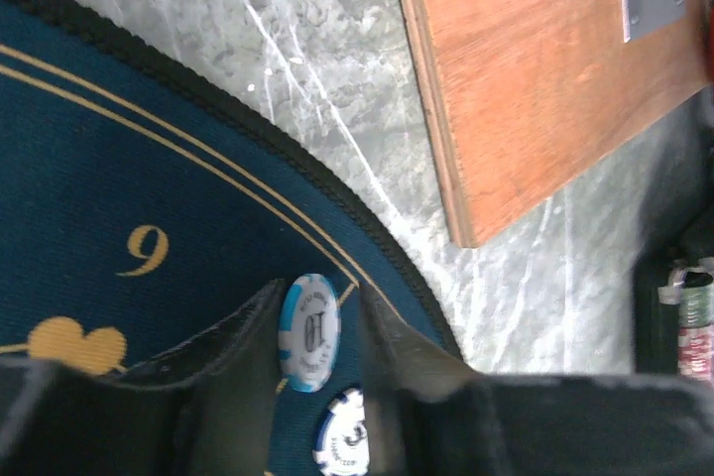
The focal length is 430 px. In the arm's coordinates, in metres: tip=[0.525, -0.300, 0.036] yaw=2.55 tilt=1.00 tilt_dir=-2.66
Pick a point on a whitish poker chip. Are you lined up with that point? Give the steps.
Whitish poker chip: pixel (311, 322)
Going straight down, the gripper lands at: (316, 289)
Offset right in the image ~ -0.004 m
Offset up in the image ~ -0.010 m
Image right, in the arm's axes = (cos(yaw), sin(yaw)) = (cos(2.55), sin(2.55)) = (-0.830, 0.558)
Image up, in the arm's axes = (-sin(yaw), cos(yaw)) = (-0.558, -0.830)
Move = offset right * image right + offset up * image up = -0.004 * (-0.830, 0.558) + (-0.010) * (-0.558, -0.830) = (0.009, 0.006) m
New position = tip + move = (0.525, -0.300) + (0.009, 0.006) = (0.534, -0.294) m
Length of the move = sqrt(0.009**2 + 0.006**2) = 0.011 m
Lined up (within 0.02 m)? 0.011 < 0.02, so yes
